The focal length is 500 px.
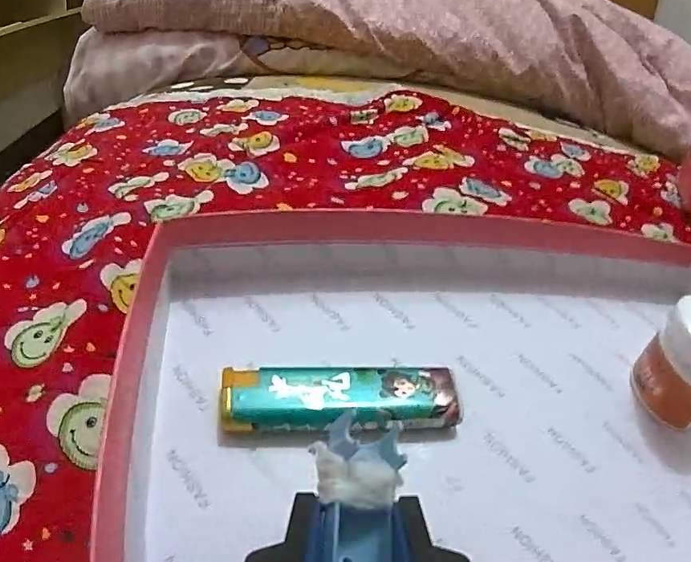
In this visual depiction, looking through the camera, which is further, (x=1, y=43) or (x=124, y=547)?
(x=1, y=43)

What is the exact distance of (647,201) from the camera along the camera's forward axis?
38.0 cm

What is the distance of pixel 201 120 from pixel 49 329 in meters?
0.28

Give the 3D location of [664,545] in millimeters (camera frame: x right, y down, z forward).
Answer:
(116, 88, 130)

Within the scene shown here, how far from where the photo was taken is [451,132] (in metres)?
0.42

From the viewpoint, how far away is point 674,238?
33.1cm

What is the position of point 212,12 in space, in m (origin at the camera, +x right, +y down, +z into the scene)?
(-0.177, -0.376, 0.586)

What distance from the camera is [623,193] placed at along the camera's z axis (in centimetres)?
39.3

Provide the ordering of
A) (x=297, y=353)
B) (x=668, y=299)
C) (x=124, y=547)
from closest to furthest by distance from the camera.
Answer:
(x=124, y=547) → (x=297, y=353) → (x=668, y=299)

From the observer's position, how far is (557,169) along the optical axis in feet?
1.25

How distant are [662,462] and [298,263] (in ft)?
0.56

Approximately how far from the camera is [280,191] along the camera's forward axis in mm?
291

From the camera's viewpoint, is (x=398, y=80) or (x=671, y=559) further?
(x=398, y=80)

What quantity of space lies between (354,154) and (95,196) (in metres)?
0.18

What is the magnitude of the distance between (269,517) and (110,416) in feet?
0.18

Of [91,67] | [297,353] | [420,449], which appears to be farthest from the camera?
[91,67]

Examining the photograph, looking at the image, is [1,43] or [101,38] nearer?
[101,38]

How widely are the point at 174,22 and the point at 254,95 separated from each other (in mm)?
270

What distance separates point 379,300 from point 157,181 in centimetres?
17.9

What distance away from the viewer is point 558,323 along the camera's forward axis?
0.681 feet

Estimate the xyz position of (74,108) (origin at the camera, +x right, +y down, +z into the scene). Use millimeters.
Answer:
(-401, -280, 634)

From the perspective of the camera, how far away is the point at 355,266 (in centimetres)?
20.9

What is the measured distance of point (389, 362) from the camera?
181mm
